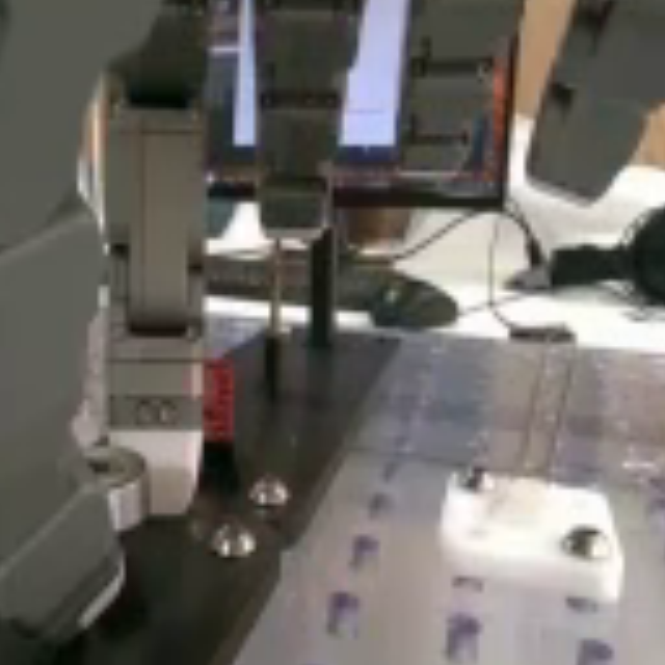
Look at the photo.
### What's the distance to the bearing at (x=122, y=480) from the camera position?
about 133 millimetres

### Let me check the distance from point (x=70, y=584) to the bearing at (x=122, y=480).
about 39 millimetres

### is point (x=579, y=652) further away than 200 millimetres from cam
nope

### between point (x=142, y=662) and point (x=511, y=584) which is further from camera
point (x=511, y=584)

